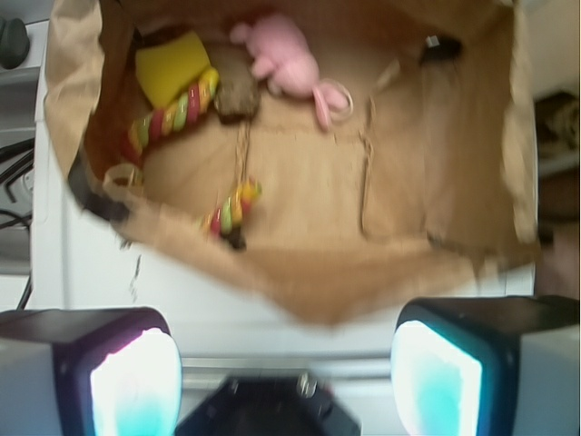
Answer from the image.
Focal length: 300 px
the surface at (100, 133) / the surface at (80, 106) distance: 101 mm
the surface at (100, 133) vs the surface at (171, 314) nearer: The surface at (100, 133)
camera range to the surface at (459, 233): 225 mm
the surface at (468, 47) z-depth: 193 mm
the surface at (456, 86) distance from viewpoint: 232 mm
far object the surface at (80, 106) vs the surface at (275, 235): The surface at (275, 235)
3D dist the surface at (459, 233) to the surface at (468, 47): 134 mm
est. distance the surface at (456, 86) to the surface at (171, 314): 299 mm
